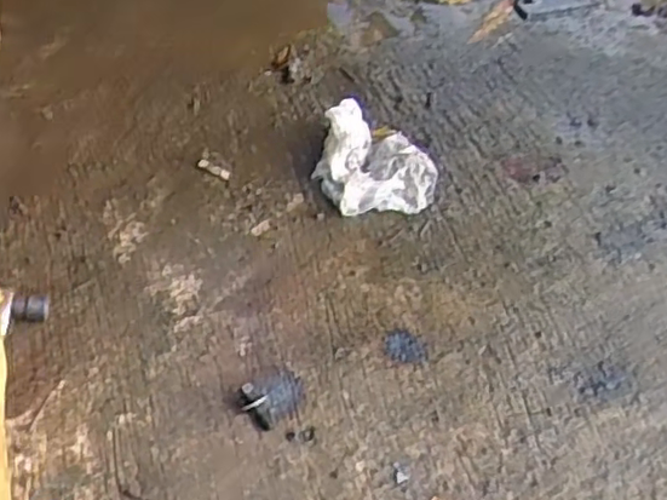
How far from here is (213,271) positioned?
30.15 inches

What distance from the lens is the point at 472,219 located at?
31.81 inches

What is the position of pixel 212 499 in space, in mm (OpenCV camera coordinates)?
(-99, 204, 619)

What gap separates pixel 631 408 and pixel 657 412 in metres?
0.02

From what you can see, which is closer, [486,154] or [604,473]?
[604,473]

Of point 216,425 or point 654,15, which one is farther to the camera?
point 654,15

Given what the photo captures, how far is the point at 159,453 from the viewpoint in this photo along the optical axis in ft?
2.11

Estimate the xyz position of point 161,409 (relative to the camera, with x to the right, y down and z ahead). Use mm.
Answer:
(-153, 142, 669)

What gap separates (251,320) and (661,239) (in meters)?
0.42

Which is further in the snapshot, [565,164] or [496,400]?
[565,164]

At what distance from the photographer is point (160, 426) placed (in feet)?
2.16

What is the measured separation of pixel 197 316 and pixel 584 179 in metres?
0.44

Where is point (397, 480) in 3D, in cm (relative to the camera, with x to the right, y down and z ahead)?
(5.2, 18.9, 62.9)

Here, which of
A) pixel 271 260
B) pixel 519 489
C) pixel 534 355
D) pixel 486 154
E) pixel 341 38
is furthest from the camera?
pixel 341 38

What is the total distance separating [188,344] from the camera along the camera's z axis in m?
0.71

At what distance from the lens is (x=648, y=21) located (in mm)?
1022

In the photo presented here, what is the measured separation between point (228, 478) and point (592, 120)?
585mm

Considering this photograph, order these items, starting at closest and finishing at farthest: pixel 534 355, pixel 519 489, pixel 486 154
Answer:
pixel 519 489, pixel 534 355, pixel 486 154

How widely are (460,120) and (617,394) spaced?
0.38 metres

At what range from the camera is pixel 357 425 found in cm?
66.3

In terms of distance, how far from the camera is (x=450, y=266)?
76.6cm

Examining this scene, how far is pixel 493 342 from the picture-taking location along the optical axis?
2.331 ft

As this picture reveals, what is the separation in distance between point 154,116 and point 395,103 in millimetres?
296
